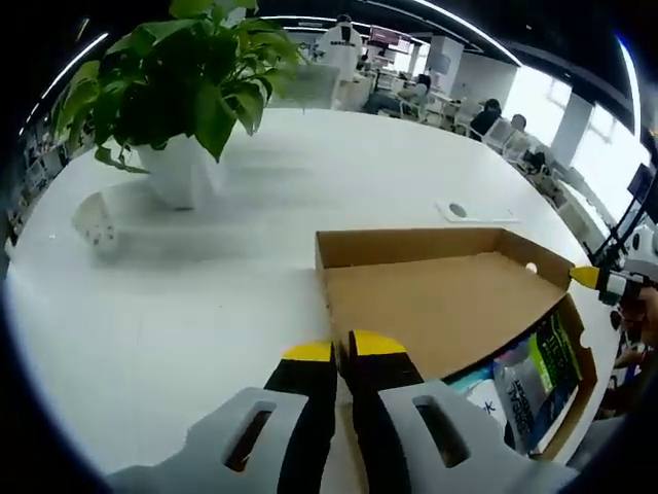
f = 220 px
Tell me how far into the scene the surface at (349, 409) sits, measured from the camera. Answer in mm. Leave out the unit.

143

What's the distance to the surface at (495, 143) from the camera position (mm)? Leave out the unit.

2110

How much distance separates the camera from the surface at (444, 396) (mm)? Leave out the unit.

49

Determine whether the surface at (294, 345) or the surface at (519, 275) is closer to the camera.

surface at (294, 345)

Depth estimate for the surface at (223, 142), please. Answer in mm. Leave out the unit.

152

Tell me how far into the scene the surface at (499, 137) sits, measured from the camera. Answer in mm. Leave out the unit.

2028

